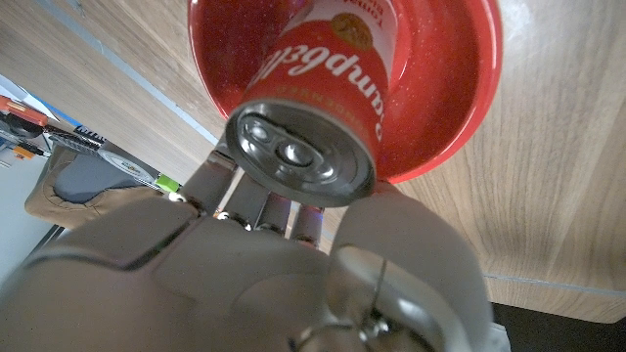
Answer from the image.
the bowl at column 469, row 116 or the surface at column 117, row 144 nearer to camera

the bowl at column 469, row 116

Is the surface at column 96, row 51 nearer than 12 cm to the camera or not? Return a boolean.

false

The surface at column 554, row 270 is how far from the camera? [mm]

I'd say 323 mm.

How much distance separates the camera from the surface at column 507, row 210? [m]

It's about 0.243 m away.

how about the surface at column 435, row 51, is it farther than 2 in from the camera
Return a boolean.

true

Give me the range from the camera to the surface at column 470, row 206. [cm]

Close to 25.6 cm.

